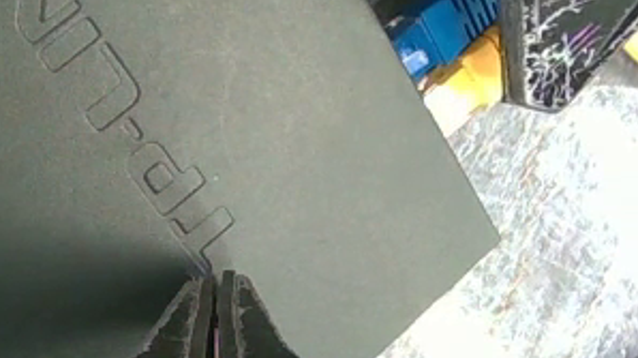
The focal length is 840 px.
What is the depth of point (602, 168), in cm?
21.9
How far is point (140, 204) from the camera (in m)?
0.14
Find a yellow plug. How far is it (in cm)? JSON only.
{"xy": [459, 91], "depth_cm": 17.4}
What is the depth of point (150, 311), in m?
0.15
